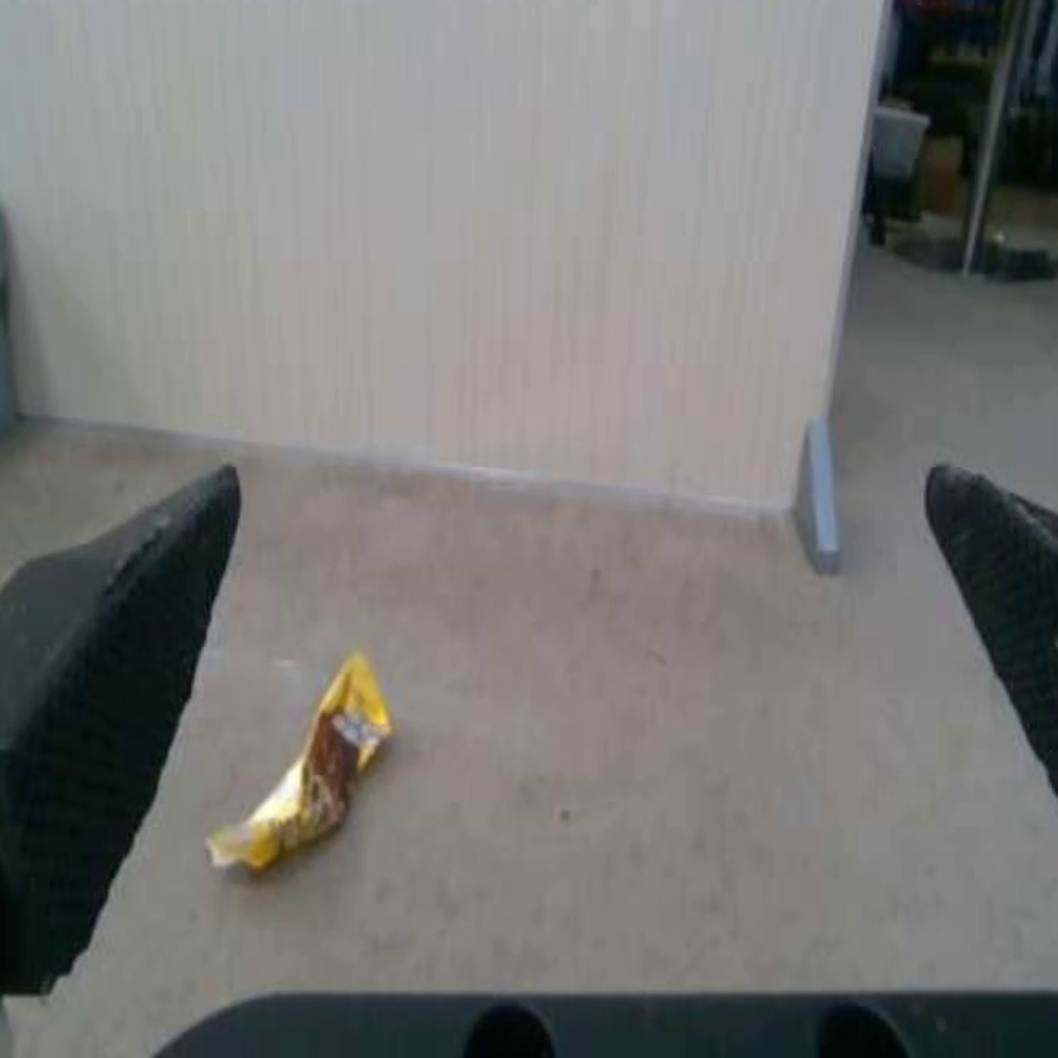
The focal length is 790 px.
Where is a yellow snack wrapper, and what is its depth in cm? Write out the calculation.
Location: (309, 789)
Edges: (244, 869), (383, 690)
Apparent size = sqrt((383 - 244)^2 + (869 - 690)^2) = 227 px
Real size ≈ 18.6 cm
Depth = focal length * real size / apparent size = 790 * 18.6 / 227 = 64.7 cm
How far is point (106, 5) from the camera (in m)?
1.035
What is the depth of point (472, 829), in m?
0.654
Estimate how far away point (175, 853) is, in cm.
62.0
